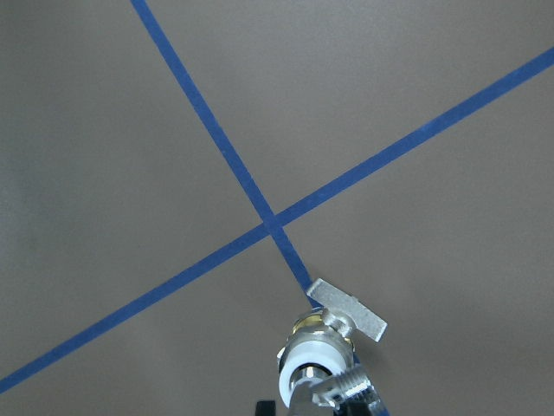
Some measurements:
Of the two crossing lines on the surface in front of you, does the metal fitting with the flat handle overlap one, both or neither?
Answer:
One of them
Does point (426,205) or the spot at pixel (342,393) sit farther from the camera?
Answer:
point (426,205)
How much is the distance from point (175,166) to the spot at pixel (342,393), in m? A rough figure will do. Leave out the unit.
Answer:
0.21
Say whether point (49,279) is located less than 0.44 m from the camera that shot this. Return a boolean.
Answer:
True
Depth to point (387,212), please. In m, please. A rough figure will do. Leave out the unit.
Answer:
0.28
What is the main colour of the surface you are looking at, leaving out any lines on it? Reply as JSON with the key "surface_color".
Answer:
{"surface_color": "gray"}
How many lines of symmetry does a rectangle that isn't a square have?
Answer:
A rectangle that isn't a square has two lines of symmetry.
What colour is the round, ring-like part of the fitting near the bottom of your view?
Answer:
White
